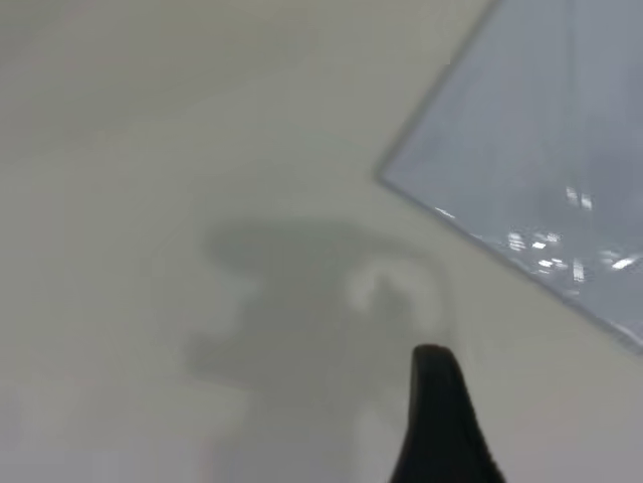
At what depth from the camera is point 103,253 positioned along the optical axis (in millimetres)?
379

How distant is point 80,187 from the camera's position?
0.38 m

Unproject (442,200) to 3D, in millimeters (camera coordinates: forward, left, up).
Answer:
(385, -71, 30)

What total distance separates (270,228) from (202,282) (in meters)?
0.05

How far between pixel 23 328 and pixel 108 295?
0.05 metres

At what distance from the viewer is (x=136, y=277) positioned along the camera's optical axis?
37.9cm

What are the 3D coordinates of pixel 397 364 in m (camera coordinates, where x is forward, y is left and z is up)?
(0.381, -0.043, -0.072)

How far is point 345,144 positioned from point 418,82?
0.06 m

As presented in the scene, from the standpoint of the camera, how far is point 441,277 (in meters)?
0.38

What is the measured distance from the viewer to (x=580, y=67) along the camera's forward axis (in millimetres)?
390

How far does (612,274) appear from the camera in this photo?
0.39 m

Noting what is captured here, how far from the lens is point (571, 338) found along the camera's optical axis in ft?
1.26

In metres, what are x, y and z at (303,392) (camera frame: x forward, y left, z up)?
(0.379, 0.015, -0.089)

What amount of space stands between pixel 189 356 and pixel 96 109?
0.16 metres

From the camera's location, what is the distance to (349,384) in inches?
14.96

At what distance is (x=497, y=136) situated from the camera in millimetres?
387

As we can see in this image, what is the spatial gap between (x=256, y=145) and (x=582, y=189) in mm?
205

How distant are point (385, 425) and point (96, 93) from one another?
27.2 centimetres
